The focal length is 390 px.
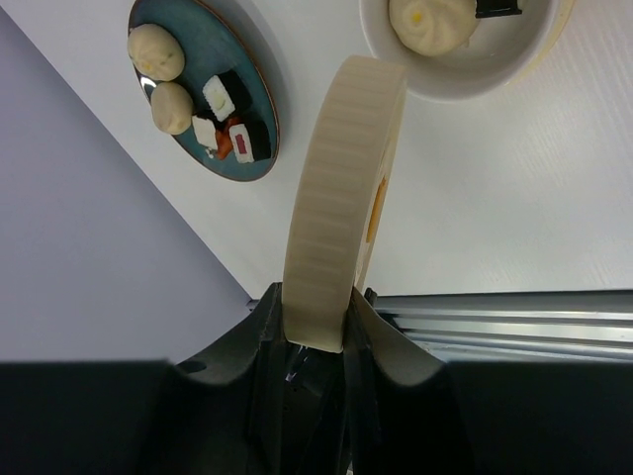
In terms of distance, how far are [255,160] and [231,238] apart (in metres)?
0.30

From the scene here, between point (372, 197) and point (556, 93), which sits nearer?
point (372, 197)

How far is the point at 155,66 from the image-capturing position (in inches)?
16.10

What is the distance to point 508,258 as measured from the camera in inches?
14.45

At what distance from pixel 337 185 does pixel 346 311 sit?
38 millimetres

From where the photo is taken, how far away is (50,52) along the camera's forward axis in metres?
0.61

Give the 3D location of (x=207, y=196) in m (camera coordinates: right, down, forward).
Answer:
(-0.184, -0.074, 0.629)

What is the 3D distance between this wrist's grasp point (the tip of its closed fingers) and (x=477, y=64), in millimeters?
194

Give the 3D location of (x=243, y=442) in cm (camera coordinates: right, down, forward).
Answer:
(-1.2, 3.2, 6.2)

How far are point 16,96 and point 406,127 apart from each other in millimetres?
673

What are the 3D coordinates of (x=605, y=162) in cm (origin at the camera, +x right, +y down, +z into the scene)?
(19.7, -5.5, 26.5)

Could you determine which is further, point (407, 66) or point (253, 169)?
point (253, 169)

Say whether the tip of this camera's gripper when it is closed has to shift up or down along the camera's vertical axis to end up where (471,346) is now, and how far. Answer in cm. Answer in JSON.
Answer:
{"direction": "down", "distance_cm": 11.5}

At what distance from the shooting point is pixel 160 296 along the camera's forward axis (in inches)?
29.59

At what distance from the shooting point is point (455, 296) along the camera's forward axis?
1.478 feet

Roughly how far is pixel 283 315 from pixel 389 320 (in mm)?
465

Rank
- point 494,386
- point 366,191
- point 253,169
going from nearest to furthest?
point 494,386 → point 366,191 → point 253,169

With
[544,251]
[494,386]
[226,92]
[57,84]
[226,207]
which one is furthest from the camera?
[57,84]

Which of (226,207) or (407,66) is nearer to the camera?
(407,66)

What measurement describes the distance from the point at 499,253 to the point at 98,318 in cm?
65.7

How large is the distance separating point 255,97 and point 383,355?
37.1 centimetres

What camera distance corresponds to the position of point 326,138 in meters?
0.11

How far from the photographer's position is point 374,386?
0.232ft

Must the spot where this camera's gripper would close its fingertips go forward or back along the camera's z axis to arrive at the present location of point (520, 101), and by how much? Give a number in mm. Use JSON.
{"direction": "forward", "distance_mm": 121}

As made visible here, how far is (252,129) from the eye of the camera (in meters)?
0.40

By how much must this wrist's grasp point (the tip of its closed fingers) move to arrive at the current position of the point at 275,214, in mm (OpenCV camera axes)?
(-62, -58, 400)

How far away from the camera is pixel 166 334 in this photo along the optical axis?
2.466 ft
